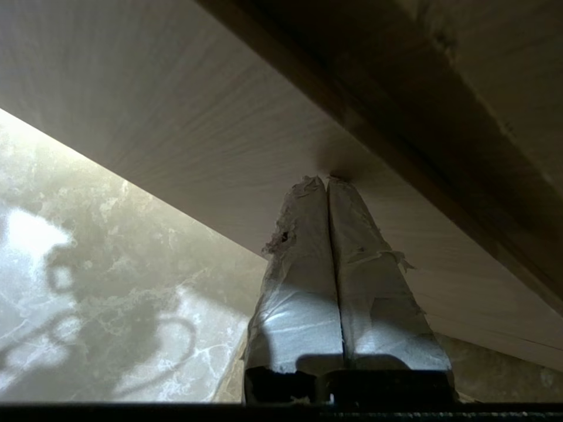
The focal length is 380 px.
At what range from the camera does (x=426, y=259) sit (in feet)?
0.510

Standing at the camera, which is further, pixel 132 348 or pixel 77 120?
pixel 132 348

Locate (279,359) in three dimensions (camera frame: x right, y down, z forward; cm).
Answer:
(-0.1, 2.9, 7.3)

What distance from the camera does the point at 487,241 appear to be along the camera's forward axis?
12.2 cm

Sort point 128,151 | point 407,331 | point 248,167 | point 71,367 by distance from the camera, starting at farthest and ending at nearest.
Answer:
point 71,367 > point 128,151 > point 248,167 > point 407,331

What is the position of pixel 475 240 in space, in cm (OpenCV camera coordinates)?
(6.2, 0.9, 11.9)

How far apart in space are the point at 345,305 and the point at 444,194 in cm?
5.3

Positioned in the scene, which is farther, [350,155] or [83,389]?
[83,389]

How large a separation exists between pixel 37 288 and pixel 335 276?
48.3 centimetres

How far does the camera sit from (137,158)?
0.221m

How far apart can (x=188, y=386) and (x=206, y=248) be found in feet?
0.650

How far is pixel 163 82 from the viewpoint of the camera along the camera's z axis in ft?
0.389

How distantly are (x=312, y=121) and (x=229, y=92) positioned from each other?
25mm

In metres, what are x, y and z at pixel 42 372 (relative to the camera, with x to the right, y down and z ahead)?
(-0.286, 0.193, 0.455)

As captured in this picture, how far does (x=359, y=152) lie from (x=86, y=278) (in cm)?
47.8

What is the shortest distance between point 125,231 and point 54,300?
11.5 centimetres

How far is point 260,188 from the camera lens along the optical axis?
170 millimetres

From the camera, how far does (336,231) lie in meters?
0.098

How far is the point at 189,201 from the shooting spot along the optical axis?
272mm

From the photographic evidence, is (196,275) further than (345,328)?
Yes

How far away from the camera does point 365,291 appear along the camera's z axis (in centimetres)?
8.4

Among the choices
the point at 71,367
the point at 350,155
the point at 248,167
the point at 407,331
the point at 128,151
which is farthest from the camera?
the point at 71,367

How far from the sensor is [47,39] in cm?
13.0
